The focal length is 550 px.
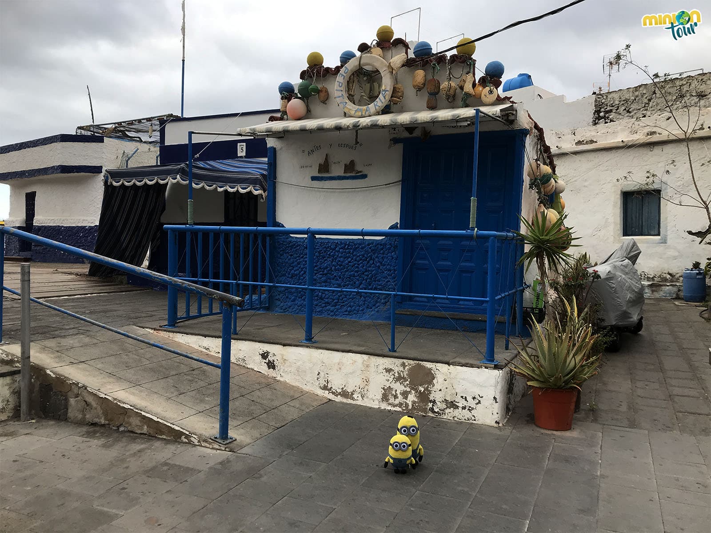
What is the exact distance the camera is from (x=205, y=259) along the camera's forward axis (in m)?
9.98

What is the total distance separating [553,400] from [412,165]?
3.60 m

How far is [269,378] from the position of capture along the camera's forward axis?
17.7 ft

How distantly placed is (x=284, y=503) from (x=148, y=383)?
2.04 meters

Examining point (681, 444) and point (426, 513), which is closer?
point (426, 513)

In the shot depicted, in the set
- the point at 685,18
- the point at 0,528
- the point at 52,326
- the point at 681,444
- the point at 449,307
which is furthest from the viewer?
the point at 685,18

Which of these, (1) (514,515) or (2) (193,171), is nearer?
(1) (514,515)

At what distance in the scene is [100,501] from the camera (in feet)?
10.0

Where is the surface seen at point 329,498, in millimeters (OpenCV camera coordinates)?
(-150, 1356, 3209)

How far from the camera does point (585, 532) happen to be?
2.87 metres

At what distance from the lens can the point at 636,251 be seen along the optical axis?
27.8 feet

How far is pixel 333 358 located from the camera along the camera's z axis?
17.0 feet

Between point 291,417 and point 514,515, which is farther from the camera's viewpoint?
point 291,417

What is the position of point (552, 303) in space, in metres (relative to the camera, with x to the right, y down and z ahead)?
(2.74, 0.51, 7.64)

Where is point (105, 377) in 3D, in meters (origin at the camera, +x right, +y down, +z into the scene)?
(-2.05, 0.91, 4.50)

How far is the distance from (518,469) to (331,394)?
2012 mm

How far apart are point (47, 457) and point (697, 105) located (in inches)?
515

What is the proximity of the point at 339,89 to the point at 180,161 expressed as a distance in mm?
6389

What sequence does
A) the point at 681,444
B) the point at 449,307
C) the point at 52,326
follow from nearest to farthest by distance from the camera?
the point at 681,444 < the point at 52,326 < the point at 449,307

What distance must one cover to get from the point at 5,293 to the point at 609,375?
308 inches

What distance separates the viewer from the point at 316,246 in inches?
296

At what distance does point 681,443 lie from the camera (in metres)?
4.28

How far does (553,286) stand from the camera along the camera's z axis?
6.75 metres
